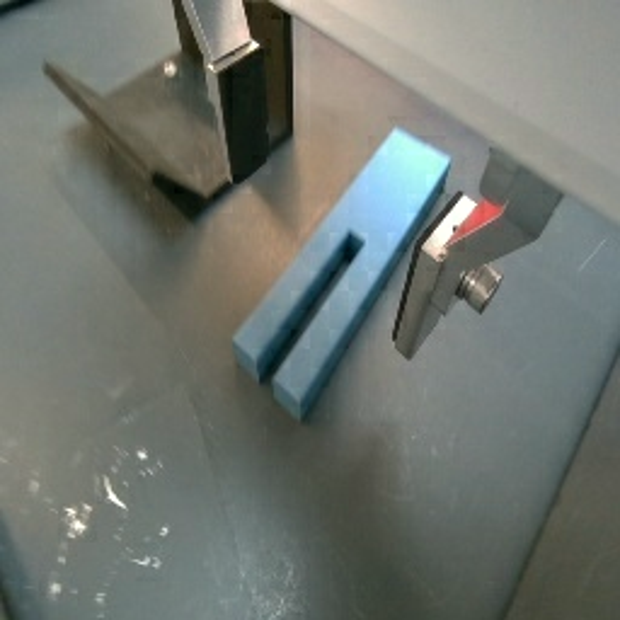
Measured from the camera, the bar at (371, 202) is 0.210 metres away.
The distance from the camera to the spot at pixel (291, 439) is 0.166 metres.
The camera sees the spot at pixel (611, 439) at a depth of 0.149 metres.
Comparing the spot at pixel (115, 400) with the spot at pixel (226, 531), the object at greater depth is the spot at pixel (115, 400).
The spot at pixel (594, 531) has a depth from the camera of 0.130 metres.
